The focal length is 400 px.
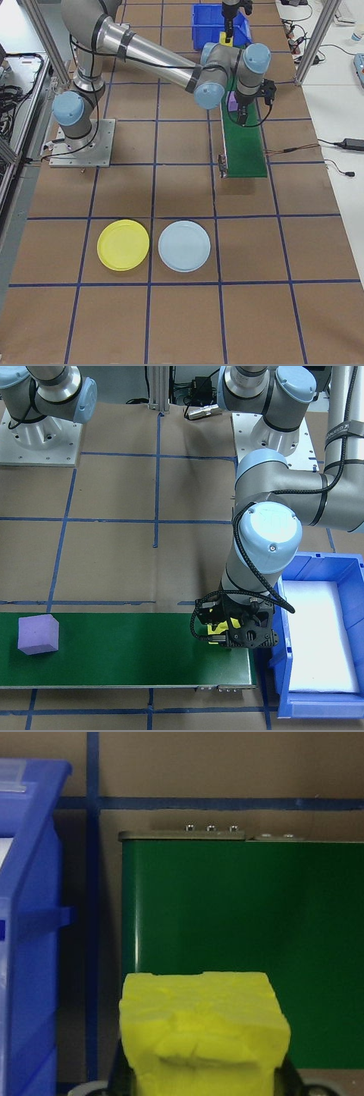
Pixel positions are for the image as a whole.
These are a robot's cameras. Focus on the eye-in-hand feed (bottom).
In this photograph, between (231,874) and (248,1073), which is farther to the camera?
(231,874)

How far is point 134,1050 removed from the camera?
0.127m

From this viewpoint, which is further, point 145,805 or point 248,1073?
point 145,805

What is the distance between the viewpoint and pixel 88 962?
312mm

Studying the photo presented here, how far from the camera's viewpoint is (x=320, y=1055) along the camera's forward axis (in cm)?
24.7

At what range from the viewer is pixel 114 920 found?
1.021 ft

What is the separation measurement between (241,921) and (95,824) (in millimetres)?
140

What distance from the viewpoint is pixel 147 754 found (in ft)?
0.971

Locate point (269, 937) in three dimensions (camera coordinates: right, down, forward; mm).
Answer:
(52, 14, 241)

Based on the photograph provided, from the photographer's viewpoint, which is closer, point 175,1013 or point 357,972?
point 175,1013

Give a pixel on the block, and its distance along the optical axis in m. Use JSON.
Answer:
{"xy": [203, 1036], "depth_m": 0.129}

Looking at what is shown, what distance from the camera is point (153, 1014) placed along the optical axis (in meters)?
0.132

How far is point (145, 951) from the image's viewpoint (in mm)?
241

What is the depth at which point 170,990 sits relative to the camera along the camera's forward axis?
15.0 centimetres

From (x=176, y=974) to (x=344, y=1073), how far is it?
0.576ft

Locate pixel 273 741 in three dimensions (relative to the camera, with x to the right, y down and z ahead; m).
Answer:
(0.067, -0.127, 0.298)

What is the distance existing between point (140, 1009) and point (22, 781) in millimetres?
194
